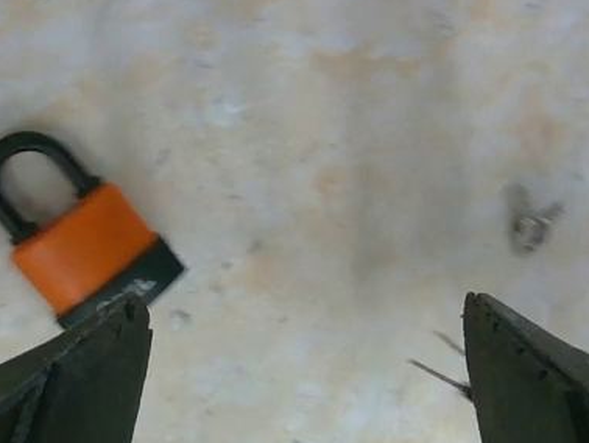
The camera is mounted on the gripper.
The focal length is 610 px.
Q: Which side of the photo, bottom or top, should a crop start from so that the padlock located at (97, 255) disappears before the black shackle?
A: bottom
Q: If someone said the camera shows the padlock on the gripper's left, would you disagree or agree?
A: agree
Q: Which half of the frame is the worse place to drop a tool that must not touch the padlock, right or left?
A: left
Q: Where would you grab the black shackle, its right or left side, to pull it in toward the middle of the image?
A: right
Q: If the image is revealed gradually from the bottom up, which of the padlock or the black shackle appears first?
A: the padlock
